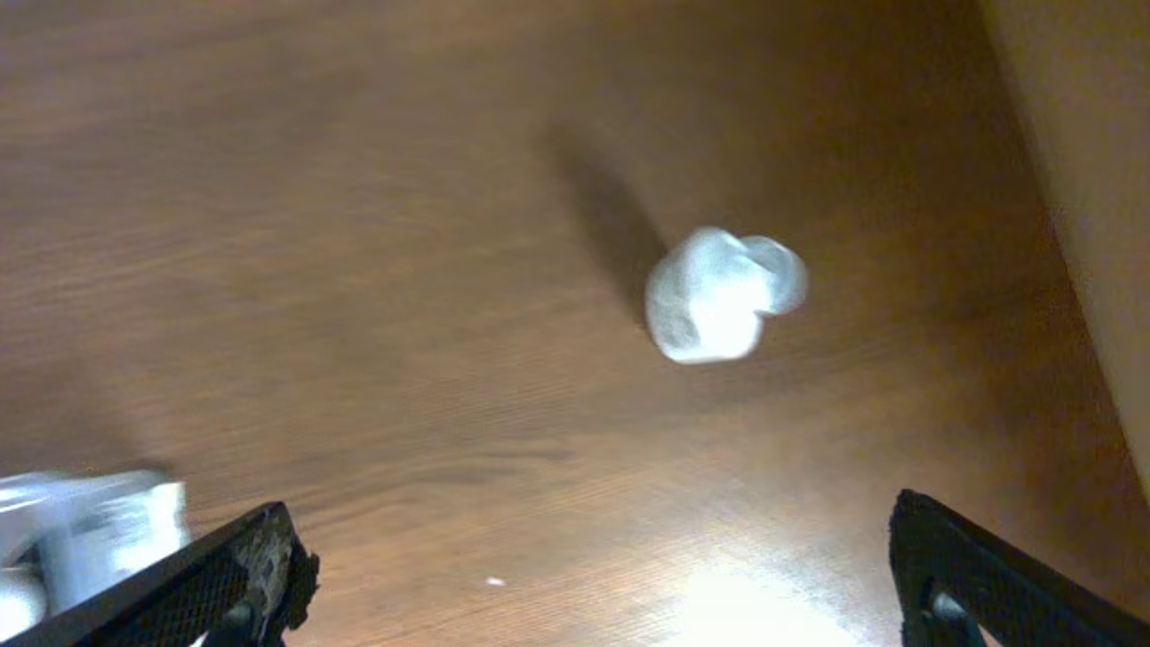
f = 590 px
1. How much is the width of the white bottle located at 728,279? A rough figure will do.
Approximately 6cm
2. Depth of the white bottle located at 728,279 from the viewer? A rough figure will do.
Approximately 26cm
